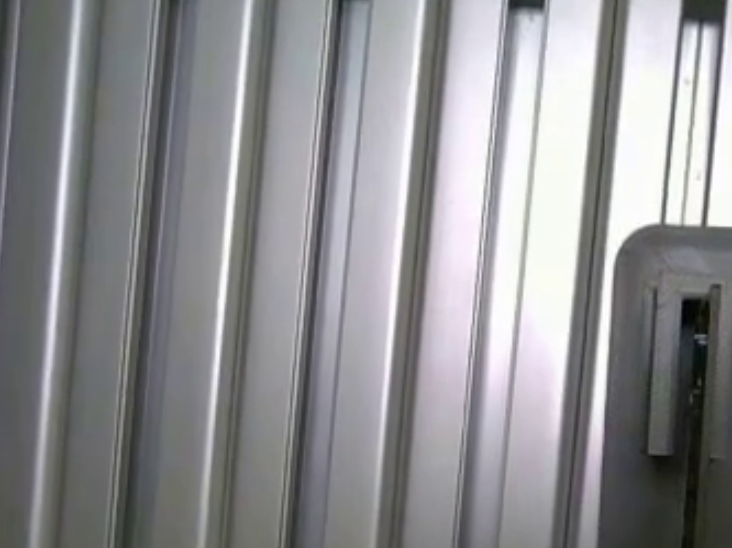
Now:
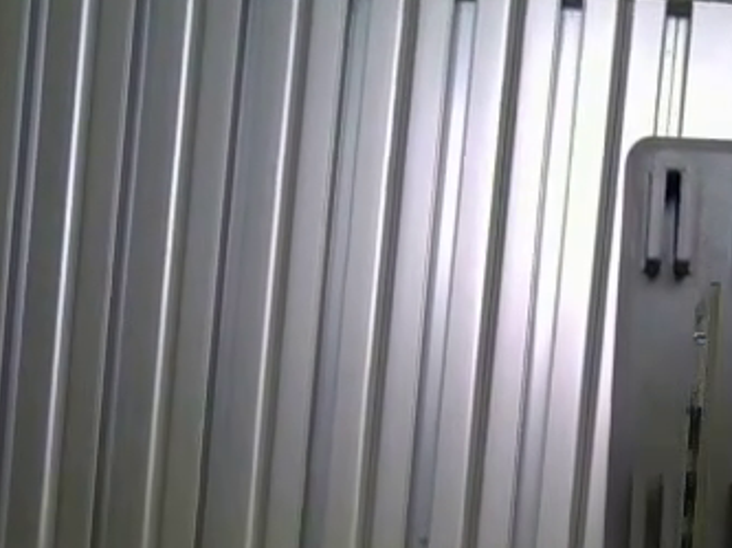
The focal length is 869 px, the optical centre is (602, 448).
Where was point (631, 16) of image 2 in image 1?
[626, 19]
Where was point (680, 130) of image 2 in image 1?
[705, 203]
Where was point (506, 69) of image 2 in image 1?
[421, 105]
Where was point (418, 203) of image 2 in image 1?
[276, 324]
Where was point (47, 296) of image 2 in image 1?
out of view
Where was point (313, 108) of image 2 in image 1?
[109, 169]
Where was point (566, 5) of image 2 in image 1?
[518, 3]
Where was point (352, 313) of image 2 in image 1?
[170, 503]
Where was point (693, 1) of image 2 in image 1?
out of view
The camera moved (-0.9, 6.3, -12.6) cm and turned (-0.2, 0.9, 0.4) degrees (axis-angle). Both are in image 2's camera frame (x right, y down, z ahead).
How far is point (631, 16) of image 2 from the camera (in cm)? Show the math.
Same point in image 1: (626, 19)
Lens distortion: small
With the camera's turn undone = (626, 19) rotated by (0.2, -0.9, -0.4) degrees = (609, 15)
Parallax in x = 609 - 631 = -22 px
Pixels from centre = 609 - 602 = 7 px
Depth = (focal length * move right - pixels from centre * move ahead) / parallax = (869 * (-0.9) - 7 * (-12.6)) / (-22) = (-782.1 - (-88.2)) / (-22) = -693.9 / (-22) = 31.5 cm
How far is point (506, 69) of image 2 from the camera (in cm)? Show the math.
Same point in image 1: (421, 105)
Lens distortion: small
With the camera's turn undone = (421, 105) rotated by (0.2, -0.9, -0.4) degrees = (404, 102)
Parallax in x = 404 - 506 = -102 px
Pixels from centre = 404 - 602 = -198 px
Depth = (focal length * move right - pixels from centre * move ahead) / parallax = (869 * (-0.9) - (-198) * (-12.6)) / (-102) = (-782.1 - 2494.8) / (-102) = -3276.9 / (-102) = 32.1 cm
